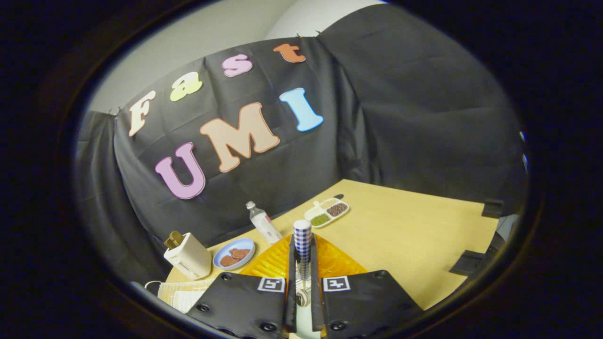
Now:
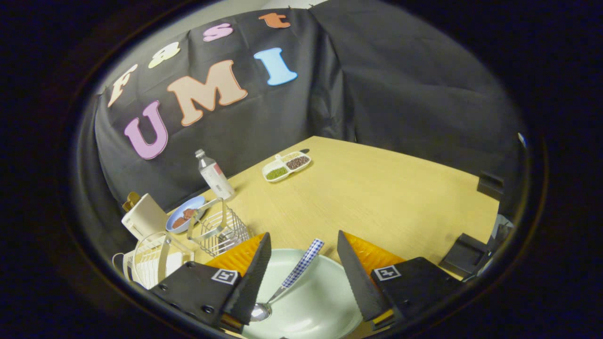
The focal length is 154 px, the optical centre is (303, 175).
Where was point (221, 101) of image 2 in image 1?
[256, 149]
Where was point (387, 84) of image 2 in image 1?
[404, 121]
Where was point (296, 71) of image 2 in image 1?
[321, 114]
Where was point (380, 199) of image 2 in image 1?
[410, 238]
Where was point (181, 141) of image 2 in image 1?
[218, 185]
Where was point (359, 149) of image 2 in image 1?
[387, 192]
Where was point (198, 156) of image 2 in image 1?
[249, 208]
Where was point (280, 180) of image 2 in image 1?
[324, 225]
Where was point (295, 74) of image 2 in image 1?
[321, 118]
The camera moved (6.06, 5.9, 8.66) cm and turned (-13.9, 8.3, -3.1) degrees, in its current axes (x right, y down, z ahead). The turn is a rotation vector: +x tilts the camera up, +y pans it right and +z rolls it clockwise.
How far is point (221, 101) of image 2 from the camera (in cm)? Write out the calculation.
Same point in image 1: (256, 149)
Lens distortion: too large to triangulate
Estimated depth ~ 62.6 cm
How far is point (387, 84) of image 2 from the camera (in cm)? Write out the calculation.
Same point in image 1: (404, 121)
Lens distortion: too large to triangulate
Estimated depth ~ 56.9 cm
